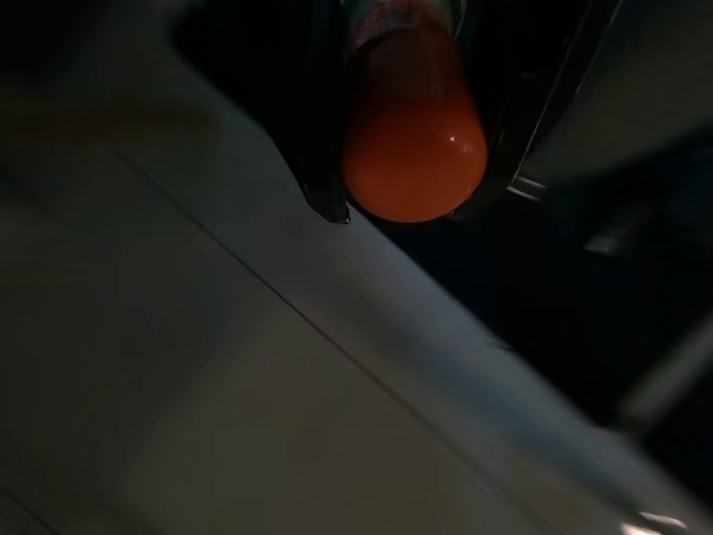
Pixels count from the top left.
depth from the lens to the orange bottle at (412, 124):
6.8 cm
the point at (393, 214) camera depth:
7.6 cm
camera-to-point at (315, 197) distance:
8.4 cm
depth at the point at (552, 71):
6.5 cm
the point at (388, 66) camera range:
7.6 cm
